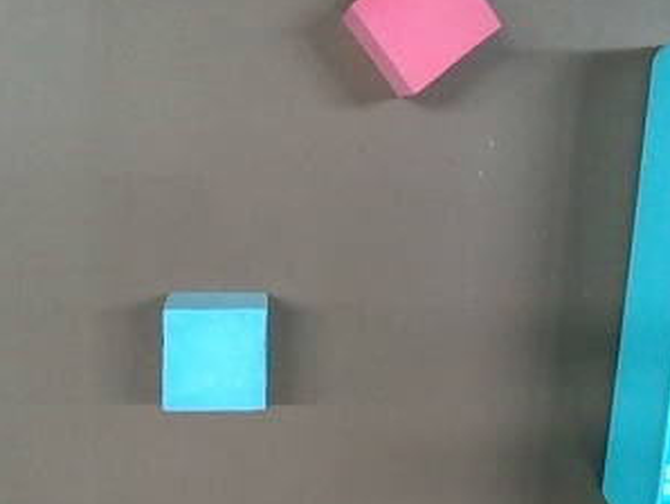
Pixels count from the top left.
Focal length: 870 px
Tell me how far into the scene point 293,172 sits, measured from the camera. Measure in inches.
=> 21 in
Tell me how far into the scene point 171,370 sits, measured from the camera. Measure in inches.
=> 19 in
Tell me how far into the scene point 189,167 sits, measured from the camera. Measure in inches.
=> 21 in
Tell me how far into the scene point 513,262 sits, measured from the camera. Measure in inches.
=> 22 in
